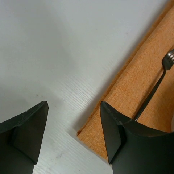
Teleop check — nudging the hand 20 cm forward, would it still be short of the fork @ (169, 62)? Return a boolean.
false

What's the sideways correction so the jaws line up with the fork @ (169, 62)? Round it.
right 18 cm

